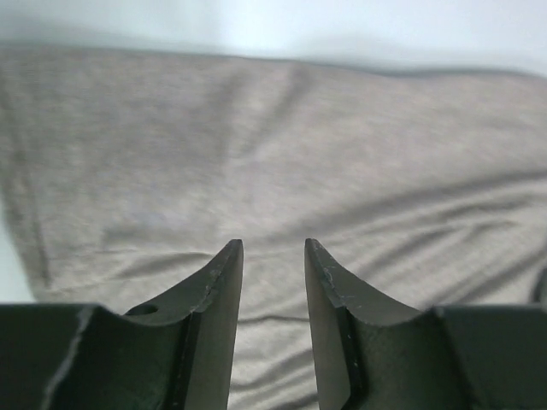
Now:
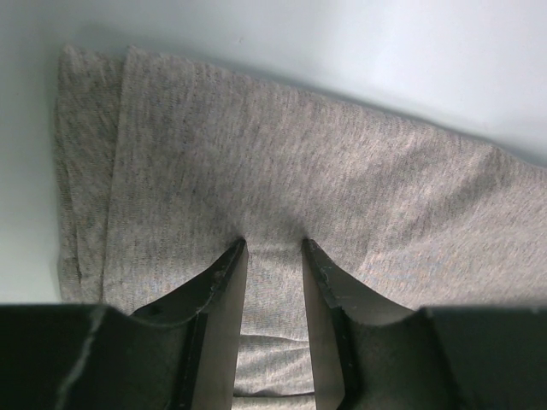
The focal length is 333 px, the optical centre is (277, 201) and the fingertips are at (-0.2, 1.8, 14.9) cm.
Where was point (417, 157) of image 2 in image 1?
[235, 82]
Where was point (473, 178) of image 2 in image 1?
[289, 89]
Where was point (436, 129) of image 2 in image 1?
[239, 59]
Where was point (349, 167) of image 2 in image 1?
[186, 100]
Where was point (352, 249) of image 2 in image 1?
[213, 160]
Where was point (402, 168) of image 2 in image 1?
[226, 92]
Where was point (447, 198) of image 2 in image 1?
[276, 107]
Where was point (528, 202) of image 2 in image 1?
[342, 96]
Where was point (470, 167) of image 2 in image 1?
[283, 82]
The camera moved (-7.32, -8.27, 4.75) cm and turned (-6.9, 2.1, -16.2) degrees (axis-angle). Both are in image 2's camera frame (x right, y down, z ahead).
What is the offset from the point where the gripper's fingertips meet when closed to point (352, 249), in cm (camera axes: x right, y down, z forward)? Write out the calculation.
Same point in image 1: (213, 160)
Lens distortion: small
Corrected for the turn = (213, 160) rotated by (6.9, -2.1, 16.2) degrees = (219, 100)
Shift in y = 100 - 249 = -149 px
Pixels from centre = 100 - 201 = -101 px
Depth = (focal length * move down - pixels from centre * move ahead) / shift = (333 * (-8.27) - (-101) * 4.75) / (-149) = (-2753.91 - (-479.75)) / (-149) = -2274.16 / (-149) = 15.3 cm
Right of the camera = (x - centre x) * depth / focal length = (352 - 277) * 15.3 / 333 = 3.4 cm
Down from the camera = (y - centre y) * depth / focal length = (249 - 201) * 15.3 / 333 = 2.2 cm
Offset = (right, down, depth) - fingertips = (3.4, 2.2, 15.3) - (-0.2, 1.8, 14.9) = (3.6, 0.4, 0.4) cm
Between the fingers? maybe
